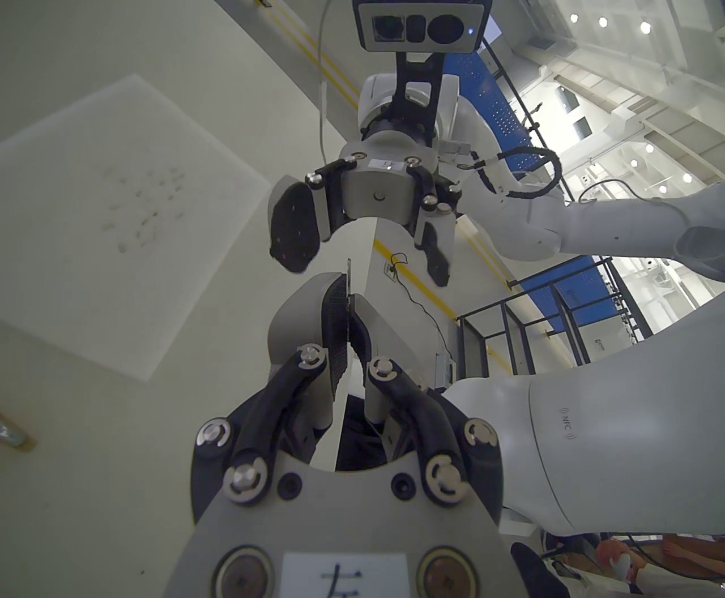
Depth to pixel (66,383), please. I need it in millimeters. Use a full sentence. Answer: Pixel (66,383) lies at roughly 174 mm from the camera.
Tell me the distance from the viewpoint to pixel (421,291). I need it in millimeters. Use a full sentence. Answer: The estimated depth of pixel (421,291) from the camera is 2057 mm.
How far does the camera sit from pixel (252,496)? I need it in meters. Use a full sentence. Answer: The distance between the lens and pixel (252,496) is 0.055 m.
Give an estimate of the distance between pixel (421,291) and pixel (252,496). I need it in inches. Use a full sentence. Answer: The straight-line distance between pixel (421,291) and pixel (252,496) is 81.7 in.
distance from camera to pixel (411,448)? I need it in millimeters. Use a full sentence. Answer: Pixel (411,448) lies at roughly 72 mm from the camera.
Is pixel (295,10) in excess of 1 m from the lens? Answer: Yes.
